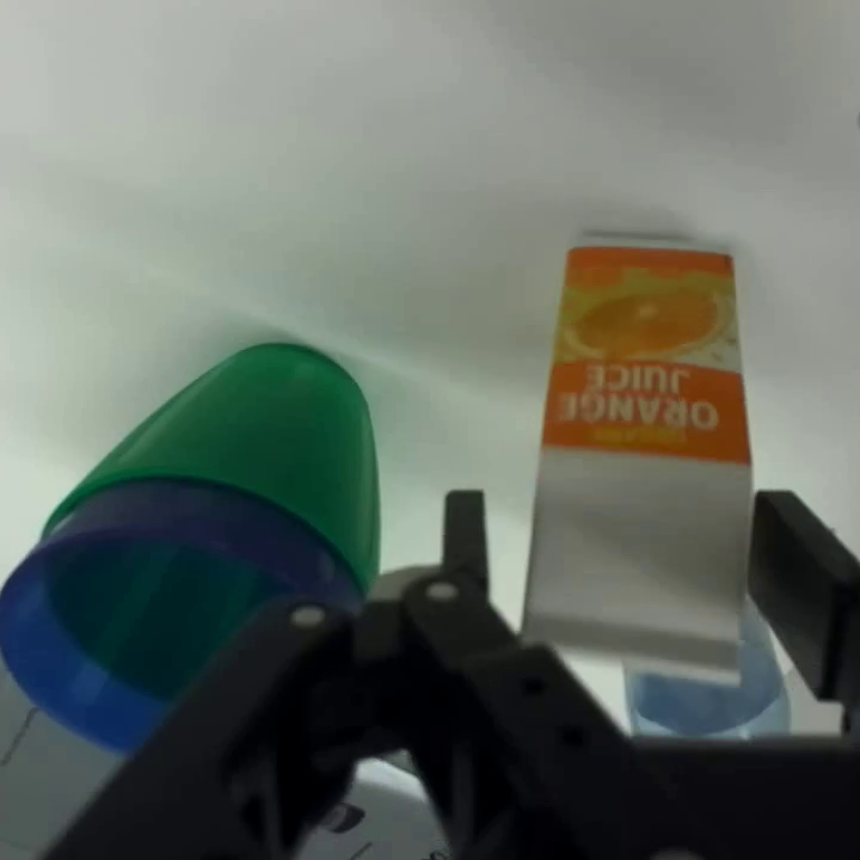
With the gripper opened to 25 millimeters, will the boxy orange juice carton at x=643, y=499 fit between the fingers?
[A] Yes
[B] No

B

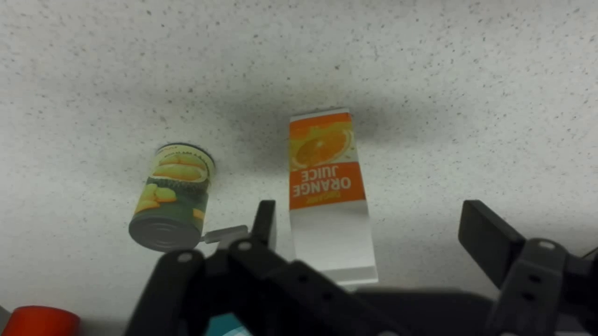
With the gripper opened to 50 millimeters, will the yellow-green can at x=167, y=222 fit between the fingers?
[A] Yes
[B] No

A

